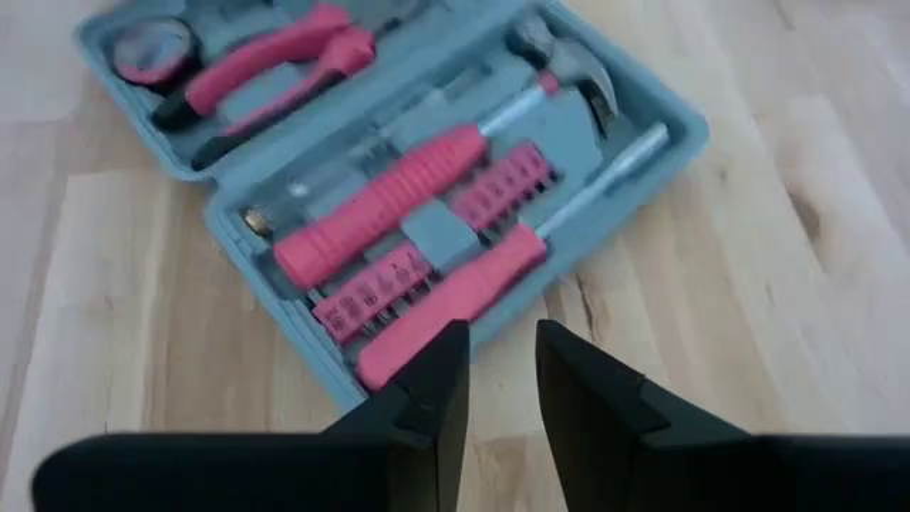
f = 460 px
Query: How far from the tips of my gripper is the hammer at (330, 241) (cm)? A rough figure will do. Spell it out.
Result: Eleven centimetres.
